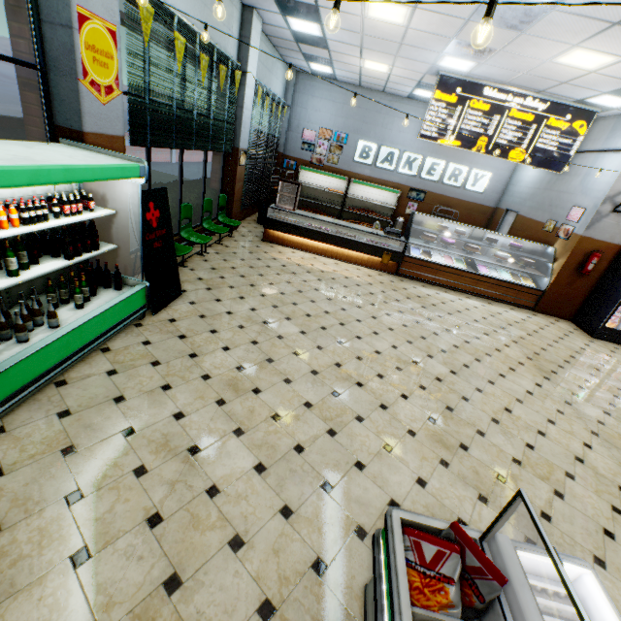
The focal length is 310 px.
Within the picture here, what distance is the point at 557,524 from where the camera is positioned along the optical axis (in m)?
2.99

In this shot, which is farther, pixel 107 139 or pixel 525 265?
pixel 525 265

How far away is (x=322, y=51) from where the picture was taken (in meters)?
8.56

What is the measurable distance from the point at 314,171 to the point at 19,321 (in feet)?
37.6

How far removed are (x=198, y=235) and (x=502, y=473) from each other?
6.43 meters

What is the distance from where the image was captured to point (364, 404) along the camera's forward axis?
12.7 feet

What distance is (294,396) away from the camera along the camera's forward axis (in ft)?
12.2

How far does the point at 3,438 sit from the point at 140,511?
1.36 metres

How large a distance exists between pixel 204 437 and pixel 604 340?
389 inches

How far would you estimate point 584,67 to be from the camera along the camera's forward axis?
5691 mm

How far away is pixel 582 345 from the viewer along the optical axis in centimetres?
731

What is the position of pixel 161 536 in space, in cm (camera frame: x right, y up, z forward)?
(-106, -160, 221)

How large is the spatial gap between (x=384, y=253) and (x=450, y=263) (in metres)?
1.92

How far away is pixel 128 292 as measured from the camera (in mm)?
3869

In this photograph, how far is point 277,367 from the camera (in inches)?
163

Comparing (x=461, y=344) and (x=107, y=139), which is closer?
(x=107, y=139)

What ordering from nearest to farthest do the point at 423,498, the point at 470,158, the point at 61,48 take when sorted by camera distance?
the point at 423,498 < the point at 61,48 < the point at 470,158

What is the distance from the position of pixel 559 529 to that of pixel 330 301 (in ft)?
14.9

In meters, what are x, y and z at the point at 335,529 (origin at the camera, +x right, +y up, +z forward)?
(0.20, -1.77, 2.51)

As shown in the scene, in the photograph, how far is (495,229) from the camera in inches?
479

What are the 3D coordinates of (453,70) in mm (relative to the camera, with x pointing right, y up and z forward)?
(3444, 5780, 7473)

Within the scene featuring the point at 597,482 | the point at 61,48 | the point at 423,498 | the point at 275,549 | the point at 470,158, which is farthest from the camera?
the point at 470,158

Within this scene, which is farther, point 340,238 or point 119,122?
point 340,238
